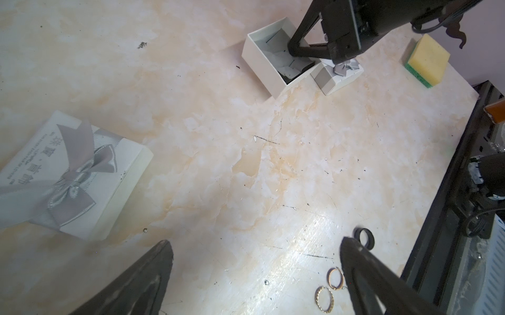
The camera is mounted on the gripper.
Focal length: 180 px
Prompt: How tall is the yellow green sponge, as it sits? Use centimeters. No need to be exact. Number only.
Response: 2

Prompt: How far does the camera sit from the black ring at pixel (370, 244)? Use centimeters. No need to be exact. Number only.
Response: 22

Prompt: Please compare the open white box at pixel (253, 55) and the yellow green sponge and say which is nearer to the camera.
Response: open white box

